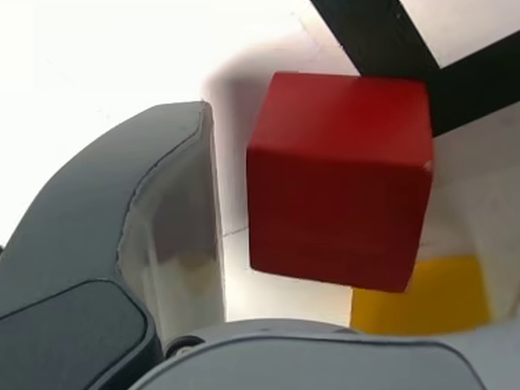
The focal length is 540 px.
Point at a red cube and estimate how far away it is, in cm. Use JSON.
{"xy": [340, 152], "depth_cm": 11.8}
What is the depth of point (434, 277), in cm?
17.0
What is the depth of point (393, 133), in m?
0.121
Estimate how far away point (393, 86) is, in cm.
13.9
